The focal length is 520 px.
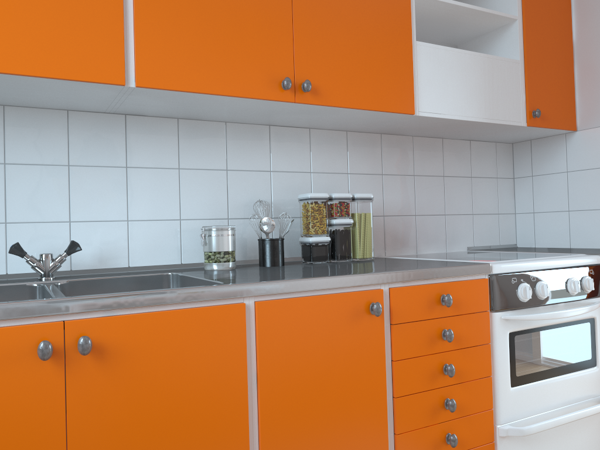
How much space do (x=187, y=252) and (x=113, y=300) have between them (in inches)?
30.5

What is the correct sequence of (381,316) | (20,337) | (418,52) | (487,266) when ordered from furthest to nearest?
(418,52), (487,266), (381,316), (20,337)

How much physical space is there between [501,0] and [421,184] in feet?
2.93

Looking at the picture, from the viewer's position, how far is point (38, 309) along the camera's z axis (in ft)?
3.48

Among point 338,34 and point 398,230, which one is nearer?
point 338,34

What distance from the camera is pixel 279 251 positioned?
1.84m

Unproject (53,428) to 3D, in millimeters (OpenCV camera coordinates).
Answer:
(-473, 429, 1065)

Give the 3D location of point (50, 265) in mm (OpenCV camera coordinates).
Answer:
(-706, 138, 1565)

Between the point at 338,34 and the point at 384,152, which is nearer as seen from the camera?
the point at 338,34

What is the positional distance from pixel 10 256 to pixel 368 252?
1255 millimetres

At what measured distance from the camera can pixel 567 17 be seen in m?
2.42

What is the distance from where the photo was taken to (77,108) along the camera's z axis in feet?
5.62

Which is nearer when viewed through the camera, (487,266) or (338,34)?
(487,266)

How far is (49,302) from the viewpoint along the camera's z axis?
1.07 meters

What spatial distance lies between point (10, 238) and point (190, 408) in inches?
34.0

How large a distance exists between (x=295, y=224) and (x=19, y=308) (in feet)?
4.03

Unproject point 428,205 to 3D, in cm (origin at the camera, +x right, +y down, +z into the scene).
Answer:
(68, -7, 246)

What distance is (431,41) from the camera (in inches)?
98.8

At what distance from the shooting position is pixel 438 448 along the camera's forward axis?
155 cm

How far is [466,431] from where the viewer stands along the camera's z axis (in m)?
1.61

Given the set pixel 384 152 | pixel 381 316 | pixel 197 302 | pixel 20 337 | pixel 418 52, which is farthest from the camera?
pixel 384 152

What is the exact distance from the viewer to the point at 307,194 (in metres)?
1.91

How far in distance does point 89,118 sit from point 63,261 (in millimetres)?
499
